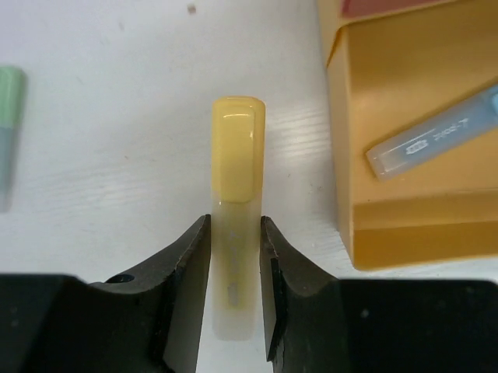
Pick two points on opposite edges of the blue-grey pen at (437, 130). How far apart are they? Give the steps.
Real size ≈ 2.2 cm
Edges: (431, 118), (446, 150)
Size in the image = √((446 - 431)² + (150 - 118)²) = 35 px
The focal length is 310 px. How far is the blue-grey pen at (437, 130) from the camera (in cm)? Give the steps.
Depth = focal length · real size / size in the image = 310 · 2.2 / 35 = 19.5 cm
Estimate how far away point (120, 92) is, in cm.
23.1
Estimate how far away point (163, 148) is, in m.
0.229
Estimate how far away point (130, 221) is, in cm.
23.8
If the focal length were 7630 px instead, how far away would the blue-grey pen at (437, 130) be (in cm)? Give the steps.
Depth = focal length · real size / size in the image = 7630 · 2.2 / 35 = 479.6 cm
